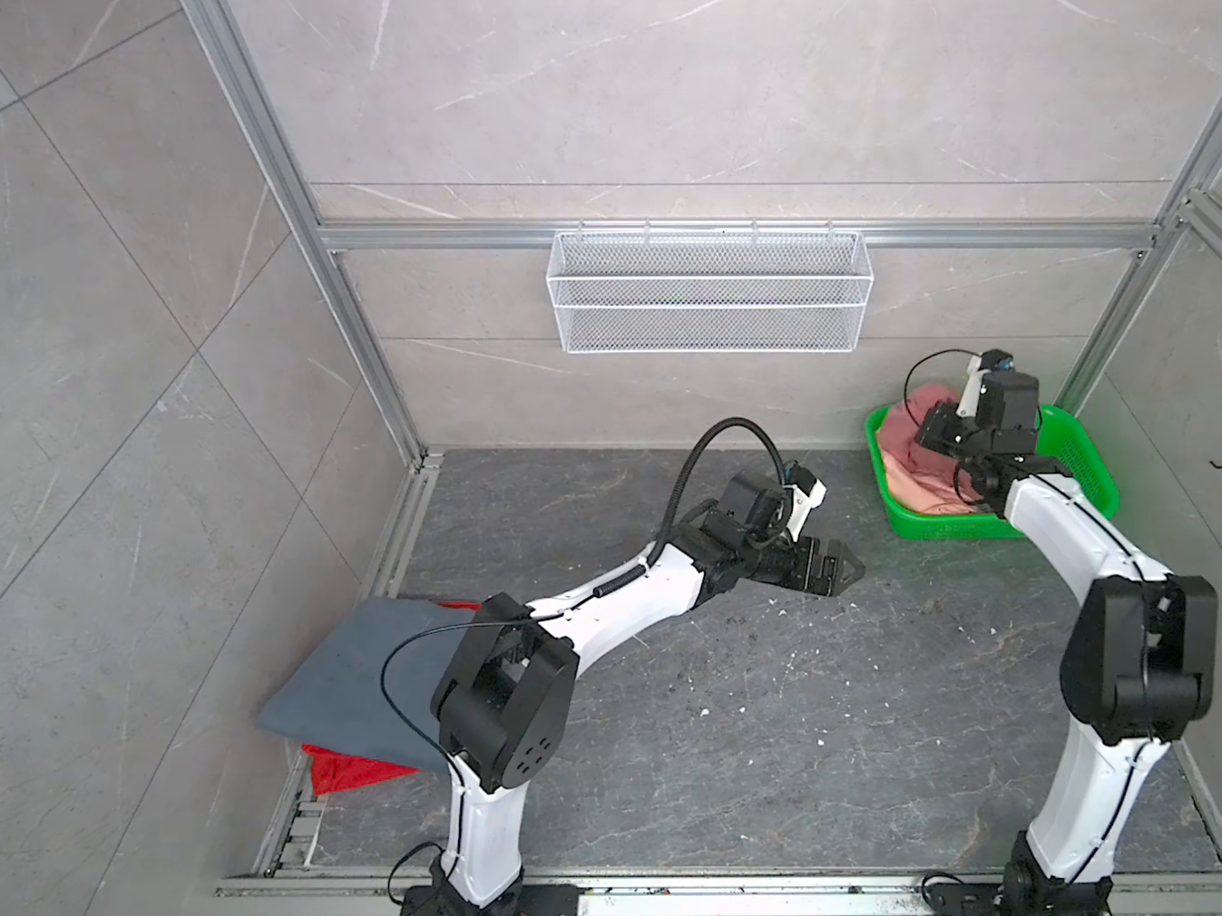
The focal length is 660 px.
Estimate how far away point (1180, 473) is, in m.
0.95
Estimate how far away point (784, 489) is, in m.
0.78
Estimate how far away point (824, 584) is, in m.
0.77
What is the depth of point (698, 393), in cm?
117.7
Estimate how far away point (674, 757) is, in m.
0.88
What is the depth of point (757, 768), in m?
0.86
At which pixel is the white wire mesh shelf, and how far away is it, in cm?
(663, 301), 95.5 cm
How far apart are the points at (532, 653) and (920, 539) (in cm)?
75.8
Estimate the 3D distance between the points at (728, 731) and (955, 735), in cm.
30.9
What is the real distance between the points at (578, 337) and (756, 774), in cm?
66.2
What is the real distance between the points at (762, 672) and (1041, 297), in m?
0.72
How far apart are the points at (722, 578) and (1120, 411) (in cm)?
79.1
